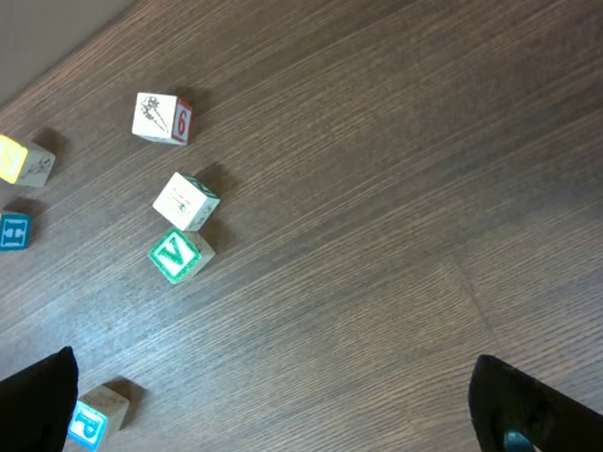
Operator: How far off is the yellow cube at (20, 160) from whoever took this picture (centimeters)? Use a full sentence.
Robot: The camera sees the yellow cube at (20, 160) at a depth of 29.1 centimeters.
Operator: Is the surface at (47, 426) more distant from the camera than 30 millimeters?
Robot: Yes.
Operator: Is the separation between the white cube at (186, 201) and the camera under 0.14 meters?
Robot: No.
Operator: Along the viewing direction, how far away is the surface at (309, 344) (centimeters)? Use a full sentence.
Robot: From where the picture was taken, the surface at (309, 344) is about 29.4 centimeters away.
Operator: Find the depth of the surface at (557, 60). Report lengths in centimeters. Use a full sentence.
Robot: The camera is separated from the surface at (557, 60) by 27.2 centimeters.
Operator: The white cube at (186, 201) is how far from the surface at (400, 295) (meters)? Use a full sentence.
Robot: distance from the surface at (400, 295) to the white cube at (186, 201) is roughly 0.160 meters
